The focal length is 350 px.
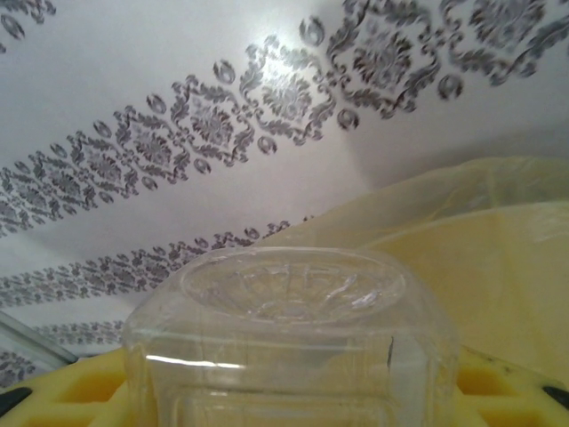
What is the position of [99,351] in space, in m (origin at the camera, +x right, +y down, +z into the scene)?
(-0.357, 0.258, 0.666)

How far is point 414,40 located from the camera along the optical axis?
178 mm

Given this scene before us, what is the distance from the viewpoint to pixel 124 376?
0.070 meters

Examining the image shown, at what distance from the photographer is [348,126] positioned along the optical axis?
8.70 inches

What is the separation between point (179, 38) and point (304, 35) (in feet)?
0.248

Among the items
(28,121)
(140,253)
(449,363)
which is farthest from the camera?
(140,253)

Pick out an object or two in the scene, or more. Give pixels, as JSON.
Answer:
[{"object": "clear bottle", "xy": [293, 328]}, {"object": "yellow liner", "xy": [499, 267]}]

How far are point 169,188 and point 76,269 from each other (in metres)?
0.245

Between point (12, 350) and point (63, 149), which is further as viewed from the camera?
point (12, 350)

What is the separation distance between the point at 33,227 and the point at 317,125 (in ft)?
1.180

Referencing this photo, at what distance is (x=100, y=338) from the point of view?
0.611 meters

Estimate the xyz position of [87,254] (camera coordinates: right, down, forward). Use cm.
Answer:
(-23.4, 4.5, 41.3)

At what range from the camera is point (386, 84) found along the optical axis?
197mm

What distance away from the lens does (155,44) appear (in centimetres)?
21.1

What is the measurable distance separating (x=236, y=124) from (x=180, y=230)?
0.469 ft

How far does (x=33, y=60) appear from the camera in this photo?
23.9 centimetres

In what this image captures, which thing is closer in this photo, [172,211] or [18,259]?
[172,211]

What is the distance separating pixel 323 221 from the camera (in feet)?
0.919
